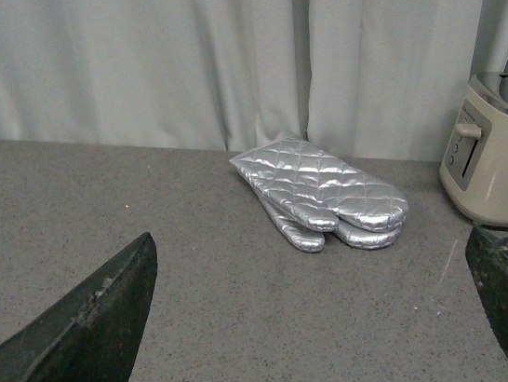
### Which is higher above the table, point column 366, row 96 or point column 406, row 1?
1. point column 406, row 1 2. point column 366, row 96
1.

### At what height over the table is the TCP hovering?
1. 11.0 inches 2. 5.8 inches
1.

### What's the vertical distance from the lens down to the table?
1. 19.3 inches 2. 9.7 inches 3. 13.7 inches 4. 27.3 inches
3.

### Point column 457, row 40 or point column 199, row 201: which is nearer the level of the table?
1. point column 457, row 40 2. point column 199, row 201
2.

